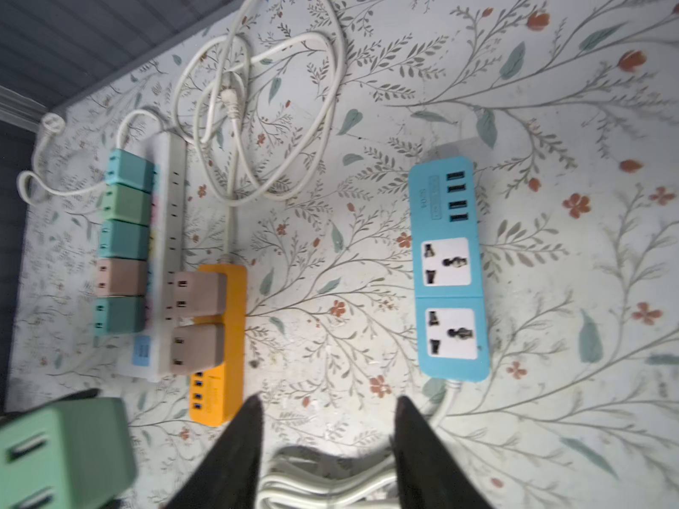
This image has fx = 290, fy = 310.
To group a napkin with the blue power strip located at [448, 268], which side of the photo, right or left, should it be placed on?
right
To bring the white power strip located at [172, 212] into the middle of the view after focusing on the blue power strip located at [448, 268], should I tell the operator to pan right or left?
left
